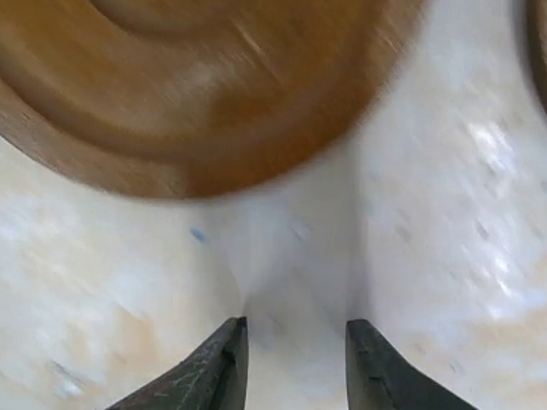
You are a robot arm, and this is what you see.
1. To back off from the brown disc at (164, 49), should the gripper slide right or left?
right
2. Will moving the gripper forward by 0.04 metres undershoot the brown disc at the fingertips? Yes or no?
no
